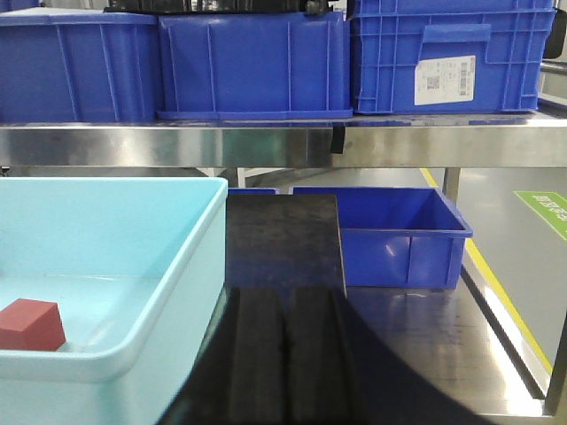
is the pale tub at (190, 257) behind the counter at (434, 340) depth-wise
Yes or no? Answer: No
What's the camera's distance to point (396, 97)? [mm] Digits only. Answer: 775
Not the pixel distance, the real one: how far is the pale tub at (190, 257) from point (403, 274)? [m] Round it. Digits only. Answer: 0.97
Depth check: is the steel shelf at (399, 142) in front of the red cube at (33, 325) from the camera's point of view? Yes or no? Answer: No
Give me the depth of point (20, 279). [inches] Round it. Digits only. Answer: 17
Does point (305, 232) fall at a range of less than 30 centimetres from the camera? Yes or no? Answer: No
